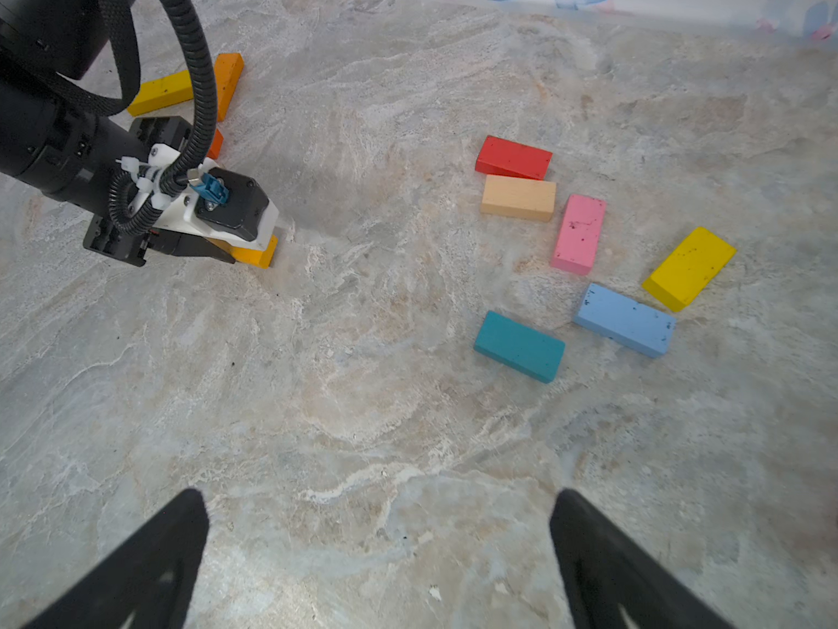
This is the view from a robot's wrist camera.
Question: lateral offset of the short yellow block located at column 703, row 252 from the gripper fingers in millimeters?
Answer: Right: 243 millimeters

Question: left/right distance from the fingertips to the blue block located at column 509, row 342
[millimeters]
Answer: Right: 95 millimeters

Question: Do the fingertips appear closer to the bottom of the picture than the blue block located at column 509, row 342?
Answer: Yes

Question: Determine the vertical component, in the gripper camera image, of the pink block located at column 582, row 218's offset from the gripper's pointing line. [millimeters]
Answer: Up: 7 millimeters

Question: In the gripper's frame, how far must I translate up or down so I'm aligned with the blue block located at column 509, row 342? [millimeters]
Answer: Down: 64 millimeters

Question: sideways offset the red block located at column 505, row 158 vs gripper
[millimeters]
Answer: Right: 110 millimeters

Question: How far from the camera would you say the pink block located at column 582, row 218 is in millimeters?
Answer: Around 306 millimeters

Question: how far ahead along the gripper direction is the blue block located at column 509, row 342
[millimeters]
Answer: Around 175 millimeters

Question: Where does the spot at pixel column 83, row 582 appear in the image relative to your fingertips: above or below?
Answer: Below

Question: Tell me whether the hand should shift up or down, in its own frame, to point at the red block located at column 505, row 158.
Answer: Up

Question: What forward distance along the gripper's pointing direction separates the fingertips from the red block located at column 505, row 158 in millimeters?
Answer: Around 294 millimeters

